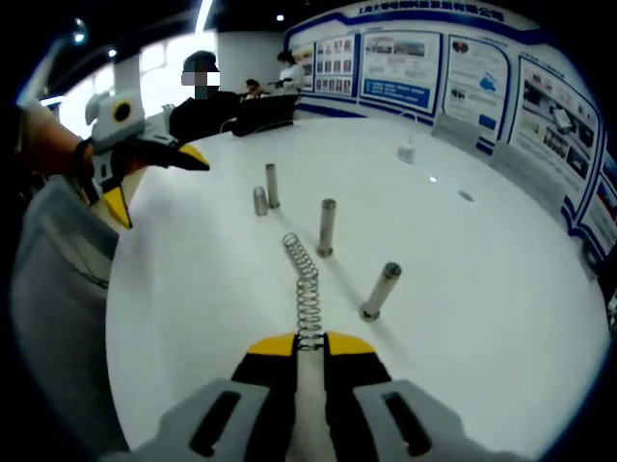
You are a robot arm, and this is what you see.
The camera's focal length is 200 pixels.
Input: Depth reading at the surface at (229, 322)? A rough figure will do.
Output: 141 millimeters.
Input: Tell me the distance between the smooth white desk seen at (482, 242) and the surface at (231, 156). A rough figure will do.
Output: 510 millimeters.
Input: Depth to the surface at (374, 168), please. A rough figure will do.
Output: 367 millimeters.
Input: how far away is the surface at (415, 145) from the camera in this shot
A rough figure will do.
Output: 570 millimeters.
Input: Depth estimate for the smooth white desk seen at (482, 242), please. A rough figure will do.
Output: 221 millimeters.
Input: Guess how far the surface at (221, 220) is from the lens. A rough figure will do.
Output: 234 millimeters.
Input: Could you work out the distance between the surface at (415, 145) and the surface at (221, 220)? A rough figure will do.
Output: 644 millimeters.
